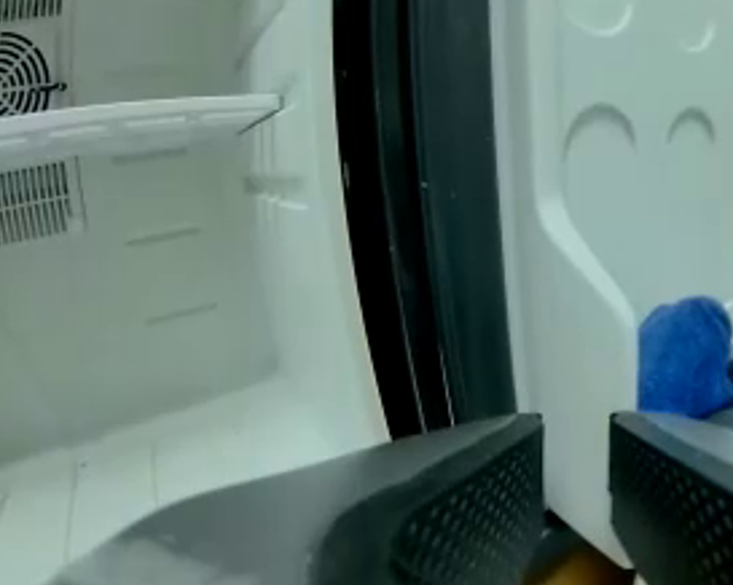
Prompt: how much deeper in the frame is point <664, 299> than point <704, 538>
(in centimeters) No need to be exact. Just the number.
Response: 11

Prompt: Camera distance of the cloth located at <686, 355> in centimeters? No need to be exact. Just the number.
Response: 12

Prompt: Tell me which of point <302, 165> and point <524, 253> sits nearer to the lens.
Response: point <524, 253>

Prompt: how far away is point <664, 97> from the camera in this shot
(in centimeters) No need to be exact. Just the number.
Response: 13

Prompt: Say whether point <549, 275> is located less than 20 centimetres from the camera that shot this.
Response: yes

Prompt: For this image, determine the depth of point <490, 81>. (in centimeters) No need to be exact. Just the number.
Response: 11

